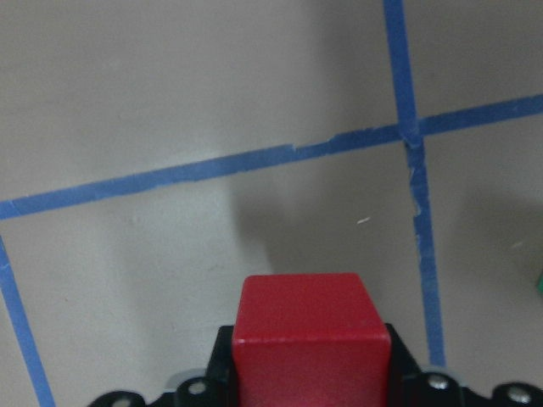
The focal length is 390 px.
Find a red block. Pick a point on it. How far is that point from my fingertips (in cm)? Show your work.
Where the fingertips would meet: at (304, 346), depth ≈ 16.0 cm
Red block: at (311, 339), depth ≈ 12.2 cm
Forward = object depth − fingertip depth = 12.2 − 16.0 = -3.8 cm
Right of the fingertips ≈ -0.1 cm
Down from the fingertips ≈ -1.6 cm
Straight-line distance = √(forward² + right² + down²) = √((-3.8)² + (-0.1)² + (-1.6)²) = 4.1 cm
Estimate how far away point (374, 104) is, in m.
0.206
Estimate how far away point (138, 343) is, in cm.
23.4
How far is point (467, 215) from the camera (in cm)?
21.7
